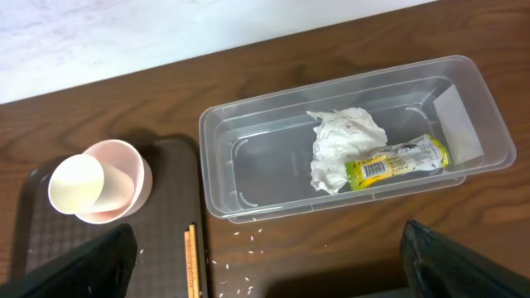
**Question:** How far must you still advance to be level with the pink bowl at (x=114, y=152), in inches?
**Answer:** 11.3 inches

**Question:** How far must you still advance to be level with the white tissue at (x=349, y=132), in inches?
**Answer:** 10.5 inches

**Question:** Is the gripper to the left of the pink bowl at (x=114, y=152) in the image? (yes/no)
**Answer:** no

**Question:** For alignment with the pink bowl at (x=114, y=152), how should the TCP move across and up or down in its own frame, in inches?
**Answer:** left 8.8 inches / down 4.0 inches

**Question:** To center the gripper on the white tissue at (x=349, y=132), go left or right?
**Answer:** right

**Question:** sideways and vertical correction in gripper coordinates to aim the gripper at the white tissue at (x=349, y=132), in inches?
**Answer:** right 4.5 inches / down 2.3 inches

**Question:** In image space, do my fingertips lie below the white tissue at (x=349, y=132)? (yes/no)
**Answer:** yes

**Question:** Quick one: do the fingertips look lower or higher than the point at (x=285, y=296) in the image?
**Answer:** higher

